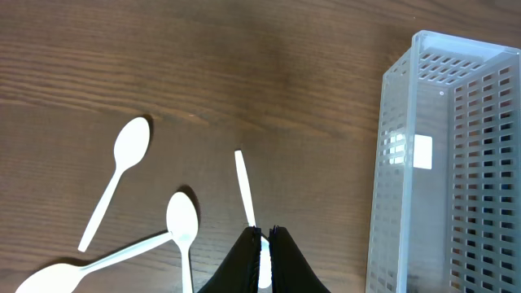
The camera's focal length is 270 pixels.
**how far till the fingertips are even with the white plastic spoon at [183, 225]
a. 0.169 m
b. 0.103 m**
a

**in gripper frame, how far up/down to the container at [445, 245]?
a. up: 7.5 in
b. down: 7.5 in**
b

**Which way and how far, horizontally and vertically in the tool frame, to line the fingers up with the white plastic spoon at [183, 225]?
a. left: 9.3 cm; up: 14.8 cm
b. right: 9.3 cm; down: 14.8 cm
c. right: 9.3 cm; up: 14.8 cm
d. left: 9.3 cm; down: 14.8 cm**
d

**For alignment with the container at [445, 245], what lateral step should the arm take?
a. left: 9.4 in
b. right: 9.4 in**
b

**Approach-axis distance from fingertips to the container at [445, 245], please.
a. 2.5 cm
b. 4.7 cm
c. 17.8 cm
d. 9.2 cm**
c

